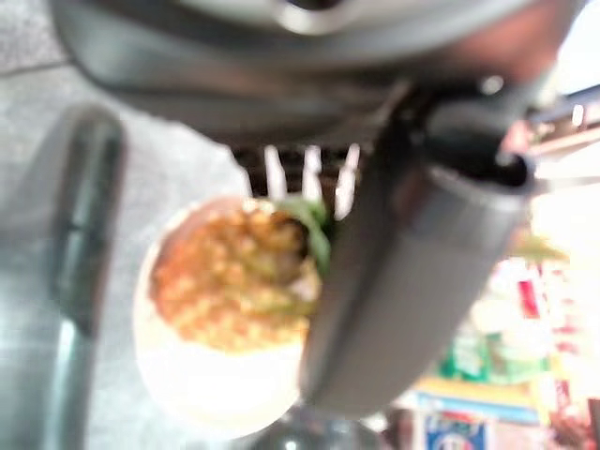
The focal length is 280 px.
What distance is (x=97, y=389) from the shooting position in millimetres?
165

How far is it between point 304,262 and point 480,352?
0.366 meters

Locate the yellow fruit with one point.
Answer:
(230, 277)

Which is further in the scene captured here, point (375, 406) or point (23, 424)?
point (23, 424)

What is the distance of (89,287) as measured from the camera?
17.3 centimetres

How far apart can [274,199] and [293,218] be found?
0.045 feet

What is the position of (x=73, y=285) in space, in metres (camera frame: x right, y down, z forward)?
(-0.142, 0.029, 0.167)

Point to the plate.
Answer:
[206,385]

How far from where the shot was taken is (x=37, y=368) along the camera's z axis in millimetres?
147

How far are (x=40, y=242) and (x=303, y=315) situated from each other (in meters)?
0.157

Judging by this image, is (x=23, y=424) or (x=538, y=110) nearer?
(x=538, y=110)

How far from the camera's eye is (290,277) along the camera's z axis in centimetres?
13.2

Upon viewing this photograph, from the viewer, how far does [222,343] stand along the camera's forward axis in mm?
145

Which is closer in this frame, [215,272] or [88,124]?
[215,272]

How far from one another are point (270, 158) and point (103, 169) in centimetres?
14.4

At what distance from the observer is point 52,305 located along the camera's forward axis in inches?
6.20

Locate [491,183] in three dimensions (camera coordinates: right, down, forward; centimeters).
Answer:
(3.5, -1.0, 5.5)

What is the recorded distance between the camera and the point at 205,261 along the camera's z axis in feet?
0.480

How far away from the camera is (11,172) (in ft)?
0.508
